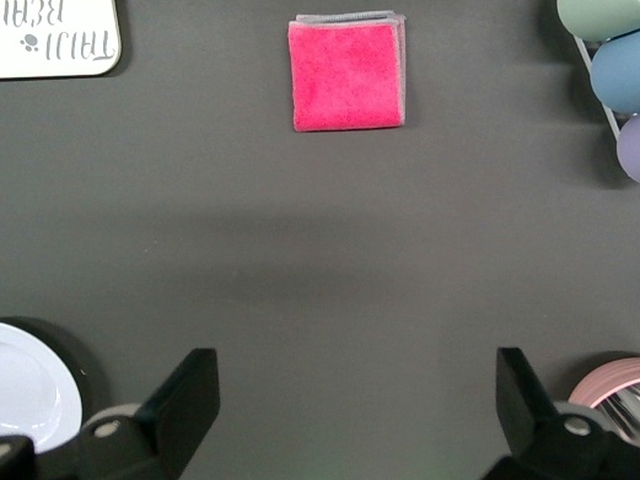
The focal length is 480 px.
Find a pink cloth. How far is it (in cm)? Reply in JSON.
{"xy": [347, 63], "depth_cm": 50.0}
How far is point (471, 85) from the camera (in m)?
0.517
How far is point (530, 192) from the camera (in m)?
0.540
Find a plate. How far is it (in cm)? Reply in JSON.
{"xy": [30, 390], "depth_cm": 61.9}
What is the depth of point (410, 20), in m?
0.505
